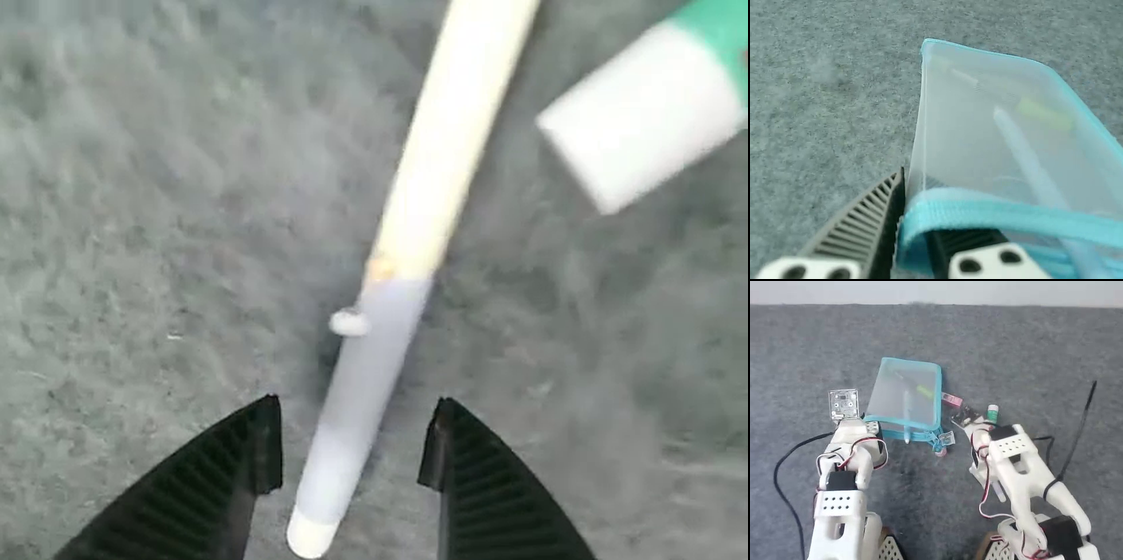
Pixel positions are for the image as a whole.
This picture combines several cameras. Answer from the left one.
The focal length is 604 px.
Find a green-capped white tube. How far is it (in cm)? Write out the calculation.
Position in the image: (641, 113)
Endpoints: (629, 44), (706, 154)
Size in the image = sqrt((706 - 629)**2 + (154 - 44)**2) = 134 px
Actual size ~ 2.0 cm
Depth = focal length * actual size / size in the image = 604 * 2.0 / 134 = 9.0 cm
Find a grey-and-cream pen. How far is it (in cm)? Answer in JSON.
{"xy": [379, 337], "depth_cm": 11.5}
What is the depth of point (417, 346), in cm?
12.5
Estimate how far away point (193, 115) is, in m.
0.10
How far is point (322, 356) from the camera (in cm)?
12.8
